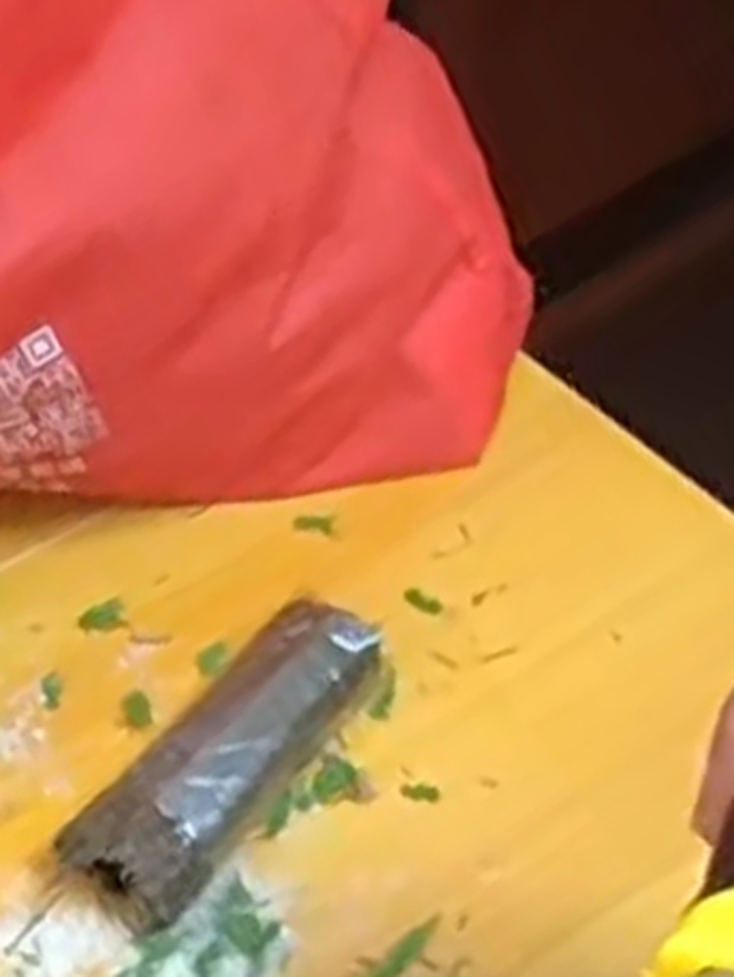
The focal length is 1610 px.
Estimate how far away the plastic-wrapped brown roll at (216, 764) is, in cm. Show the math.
Endpoints: (367, 622), (100, 889)
Real size ~ 10.4 cm
Size in the image = sqrt((367 - 100)**2 + (889 - 622)**2) = 378 px
Depth = focal length * real size / size in the image = 1610 * 10.4 / 378 = 44.3 cm
